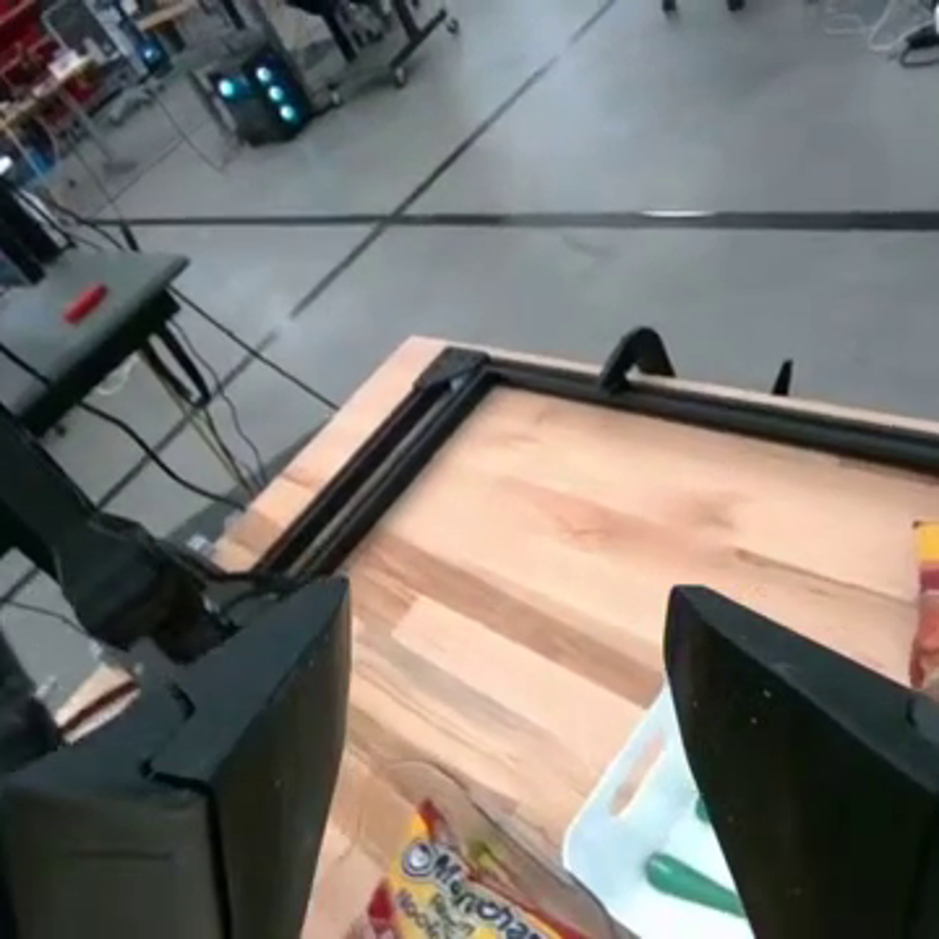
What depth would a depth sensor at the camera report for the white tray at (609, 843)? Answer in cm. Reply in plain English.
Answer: That's 43.0 cm.
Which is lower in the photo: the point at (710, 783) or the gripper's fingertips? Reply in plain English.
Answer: In the photo, the point at (710, 783) appears lower than the gripper's fingertips.
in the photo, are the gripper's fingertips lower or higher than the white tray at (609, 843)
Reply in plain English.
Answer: In the photo, the gripper's fingertips appear higher than the white tray at (609, 843).
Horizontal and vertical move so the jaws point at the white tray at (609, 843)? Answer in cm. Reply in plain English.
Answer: 7.8 cm to the right and 27.1 cm down in the end effector's frame.
